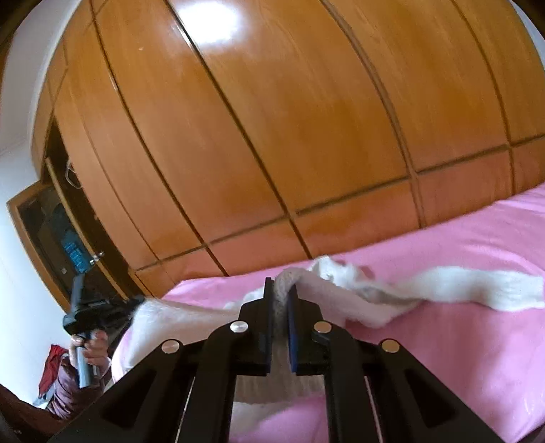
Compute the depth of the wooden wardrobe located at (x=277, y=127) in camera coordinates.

Roughly 543 mm.

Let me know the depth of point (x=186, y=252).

Depth: 941 mm.

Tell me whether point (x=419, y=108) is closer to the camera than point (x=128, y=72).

yes

